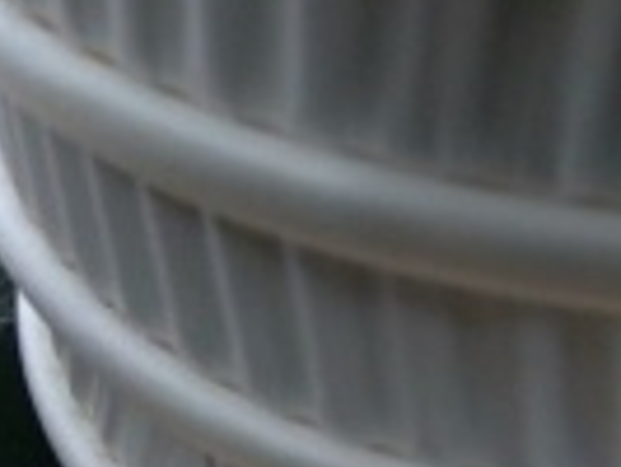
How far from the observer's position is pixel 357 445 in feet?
0.170

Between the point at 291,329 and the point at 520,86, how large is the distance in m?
0.017

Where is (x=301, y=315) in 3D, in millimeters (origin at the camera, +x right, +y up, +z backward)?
(0, -4, -48)

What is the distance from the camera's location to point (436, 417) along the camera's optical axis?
0.160 ft

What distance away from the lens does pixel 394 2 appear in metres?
0.039

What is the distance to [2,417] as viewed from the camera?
0.082 meters

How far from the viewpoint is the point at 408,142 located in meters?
0.042

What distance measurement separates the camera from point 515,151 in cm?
4.0

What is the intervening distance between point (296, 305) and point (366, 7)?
0.049 ft

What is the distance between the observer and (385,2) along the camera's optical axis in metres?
0.039

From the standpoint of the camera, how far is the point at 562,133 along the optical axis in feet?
0.130

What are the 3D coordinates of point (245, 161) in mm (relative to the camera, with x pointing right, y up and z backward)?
(-3, 3, -45)

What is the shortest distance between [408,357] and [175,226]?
13mm

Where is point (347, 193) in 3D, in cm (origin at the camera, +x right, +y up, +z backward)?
(0.2, 0.2, -4.3)

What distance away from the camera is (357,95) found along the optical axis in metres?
0.042
